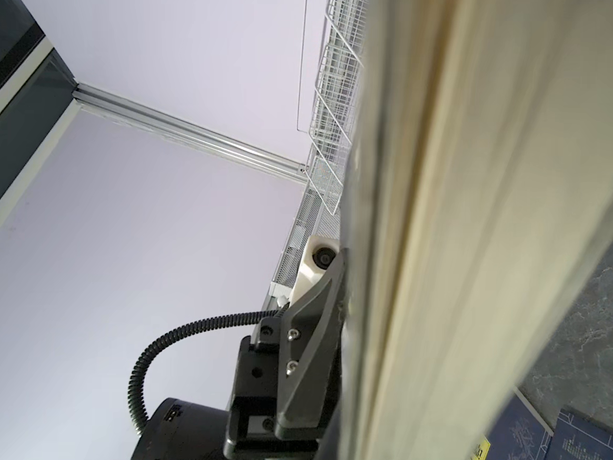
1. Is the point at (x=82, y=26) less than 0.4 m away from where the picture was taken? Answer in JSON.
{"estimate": false}
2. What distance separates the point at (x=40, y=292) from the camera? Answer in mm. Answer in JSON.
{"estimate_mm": 818}
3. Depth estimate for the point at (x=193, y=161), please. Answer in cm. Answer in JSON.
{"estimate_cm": 91}
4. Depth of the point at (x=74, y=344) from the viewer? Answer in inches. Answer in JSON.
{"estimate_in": 31}
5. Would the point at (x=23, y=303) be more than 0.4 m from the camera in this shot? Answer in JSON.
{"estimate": true}
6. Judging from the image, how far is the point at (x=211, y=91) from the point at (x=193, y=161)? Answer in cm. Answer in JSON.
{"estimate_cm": 21}
